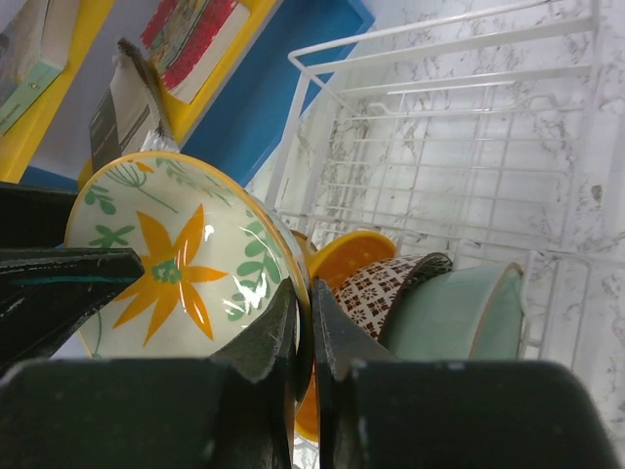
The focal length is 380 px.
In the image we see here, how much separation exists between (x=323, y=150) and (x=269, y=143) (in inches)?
3.95

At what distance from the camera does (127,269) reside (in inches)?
5.85

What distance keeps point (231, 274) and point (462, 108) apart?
1.083ft

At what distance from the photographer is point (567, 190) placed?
32.3 centimetres

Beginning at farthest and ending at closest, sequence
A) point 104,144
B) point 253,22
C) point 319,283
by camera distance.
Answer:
point 104,144
point 253,22
point 319,283

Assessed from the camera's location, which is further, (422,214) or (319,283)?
(422,214)

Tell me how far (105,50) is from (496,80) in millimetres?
662

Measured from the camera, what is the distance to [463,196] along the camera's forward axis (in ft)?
1.233

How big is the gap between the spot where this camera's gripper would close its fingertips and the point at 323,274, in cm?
6.2

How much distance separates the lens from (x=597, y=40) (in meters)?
0.334

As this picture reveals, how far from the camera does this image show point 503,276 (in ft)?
0.547

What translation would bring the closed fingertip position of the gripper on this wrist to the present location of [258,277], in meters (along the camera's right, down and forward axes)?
(-0.023, -0.001, 0.031)

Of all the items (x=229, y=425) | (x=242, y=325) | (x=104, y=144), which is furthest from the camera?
(x=104, y=144)

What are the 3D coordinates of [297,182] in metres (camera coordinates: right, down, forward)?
(-0.018, -0.073, 0.527)

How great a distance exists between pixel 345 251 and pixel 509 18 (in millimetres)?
344

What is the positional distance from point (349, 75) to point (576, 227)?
334mm

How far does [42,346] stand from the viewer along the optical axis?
137 millimetres

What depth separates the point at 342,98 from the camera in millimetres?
511

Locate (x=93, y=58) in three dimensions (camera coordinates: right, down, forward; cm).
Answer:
(-38.5, -31.4, 66.8)

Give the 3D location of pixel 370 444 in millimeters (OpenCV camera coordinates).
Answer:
(5, 17, 31)

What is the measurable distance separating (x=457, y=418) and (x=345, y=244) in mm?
189

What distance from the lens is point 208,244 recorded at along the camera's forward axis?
0.185 metres

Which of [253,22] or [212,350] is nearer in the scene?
[212,350]

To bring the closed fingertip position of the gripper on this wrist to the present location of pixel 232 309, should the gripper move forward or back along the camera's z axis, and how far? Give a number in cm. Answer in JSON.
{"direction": "forward", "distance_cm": 4.0}

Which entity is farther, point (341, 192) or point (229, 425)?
point (341, 192)

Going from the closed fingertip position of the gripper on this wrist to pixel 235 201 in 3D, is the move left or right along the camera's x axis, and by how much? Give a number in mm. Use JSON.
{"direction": "left", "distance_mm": 30}

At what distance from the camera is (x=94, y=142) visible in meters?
0.623
